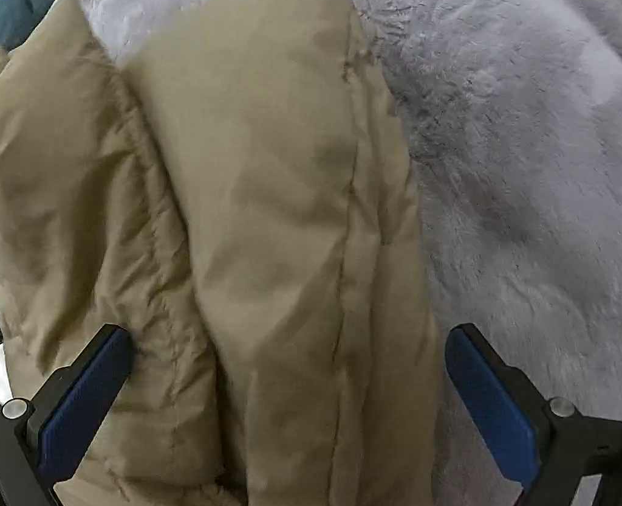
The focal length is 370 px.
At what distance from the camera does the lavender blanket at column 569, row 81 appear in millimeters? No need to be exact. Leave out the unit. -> 90
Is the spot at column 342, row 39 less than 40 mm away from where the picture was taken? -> Nope
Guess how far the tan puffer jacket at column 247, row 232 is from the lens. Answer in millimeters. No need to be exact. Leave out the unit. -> 86
